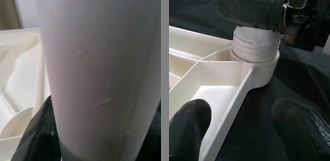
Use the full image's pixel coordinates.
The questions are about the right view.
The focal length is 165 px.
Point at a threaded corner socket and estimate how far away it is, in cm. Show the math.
Location: (256, 53)
Endpoints: (233, 42), (278, 48)
Size in pixels = √((278 − 233)² + (48 − 42)²) = 45 px
Actual size ≈ 3.8 cm
Distance from the camera = focal length × actual size ÷ size in pixels = 165 × 3.8 ÷ 45 = 13.9 cm
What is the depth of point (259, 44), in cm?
12.7
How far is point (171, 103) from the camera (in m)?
0.112
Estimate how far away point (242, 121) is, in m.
0.140
